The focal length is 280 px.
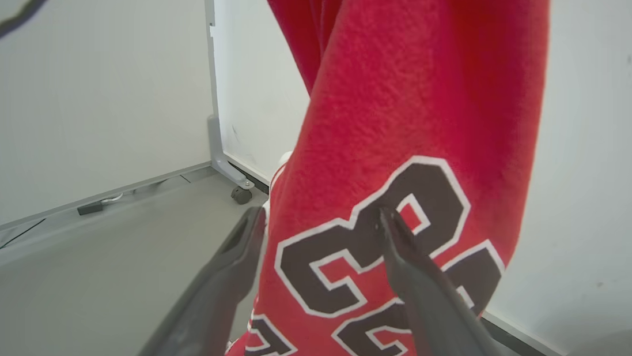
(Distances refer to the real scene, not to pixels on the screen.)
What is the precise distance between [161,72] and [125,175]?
318 mm

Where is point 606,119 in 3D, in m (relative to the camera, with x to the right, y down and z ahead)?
(0.431, -0.091, 0.379)

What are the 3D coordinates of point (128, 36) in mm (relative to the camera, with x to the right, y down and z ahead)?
(-461, -347, 723)

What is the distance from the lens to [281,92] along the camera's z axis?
80.9 cm

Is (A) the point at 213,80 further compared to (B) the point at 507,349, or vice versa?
(A) the point at 213,80

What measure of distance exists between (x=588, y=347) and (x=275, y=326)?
1.629ft

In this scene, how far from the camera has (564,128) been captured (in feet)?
1.368

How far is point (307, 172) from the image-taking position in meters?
0.115

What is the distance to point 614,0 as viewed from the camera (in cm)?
34.3

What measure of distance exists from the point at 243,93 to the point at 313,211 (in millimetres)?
874

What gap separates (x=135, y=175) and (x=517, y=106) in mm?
986

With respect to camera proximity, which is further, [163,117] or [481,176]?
[163,117]

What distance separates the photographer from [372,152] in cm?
11.3

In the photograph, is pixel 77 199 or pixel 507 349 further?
pixel 77 199

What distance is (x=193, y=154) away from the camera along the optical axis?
0.958 meters

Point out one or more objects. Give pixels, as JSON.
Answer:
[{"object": "jersey", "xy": [423, 93]}]

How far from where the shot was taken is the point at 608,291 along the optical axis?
41.9 centimetres

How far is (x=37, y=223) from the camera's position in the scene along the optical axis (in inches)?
29.74
